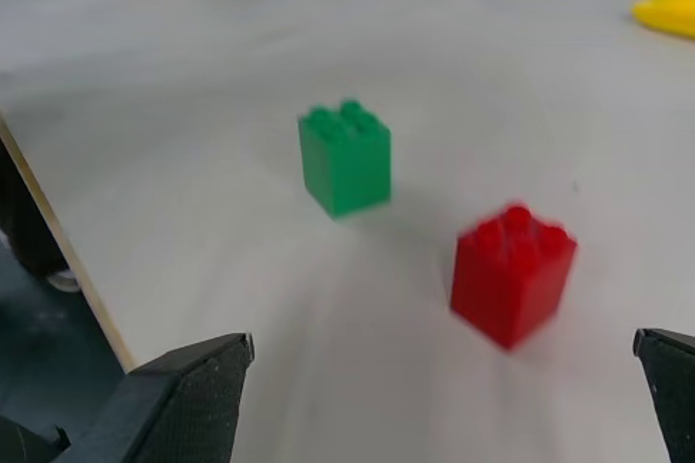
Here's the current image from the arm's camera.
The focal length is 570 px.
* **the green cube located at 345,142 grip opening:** 0.04 meters
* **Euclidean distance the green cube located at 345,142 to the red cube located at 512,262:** 0.10 meters
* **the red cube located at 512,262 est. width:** 0.05 meters
